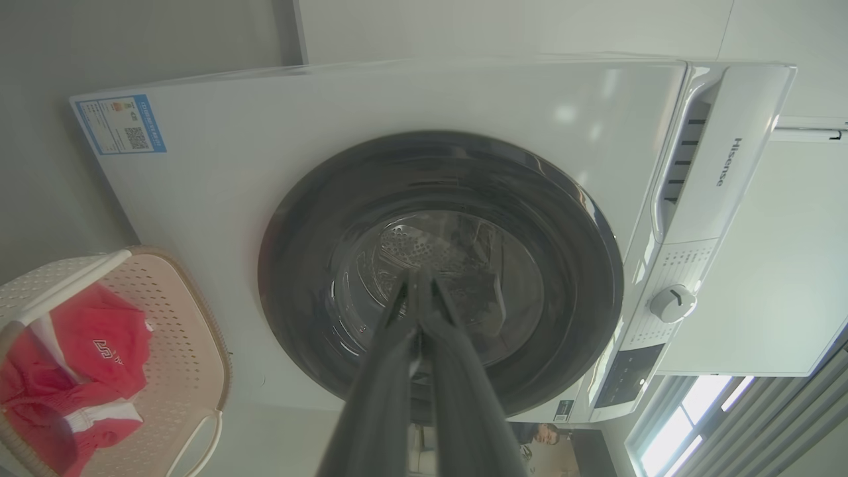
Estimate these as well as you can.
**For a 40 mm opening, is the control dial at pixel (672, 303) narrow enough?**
No

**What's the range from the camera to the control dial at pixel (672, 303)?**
Around 17.8 in

